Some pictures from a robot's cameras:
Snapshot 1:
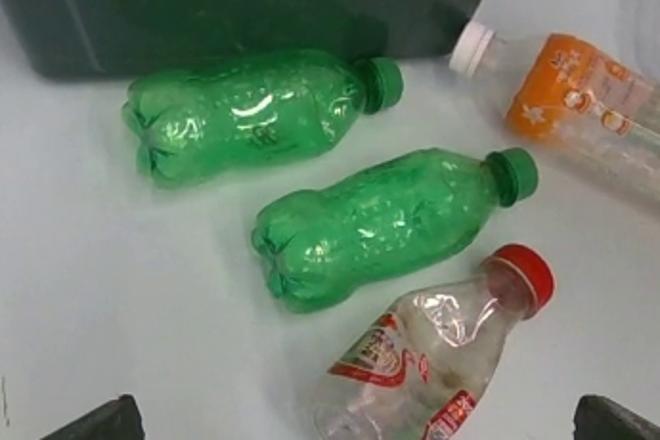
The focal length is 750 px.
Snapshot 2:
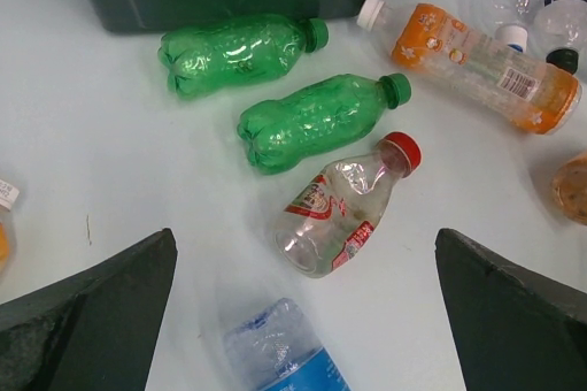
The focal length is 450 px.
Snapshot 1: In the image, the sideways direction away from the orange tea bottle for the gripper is left.
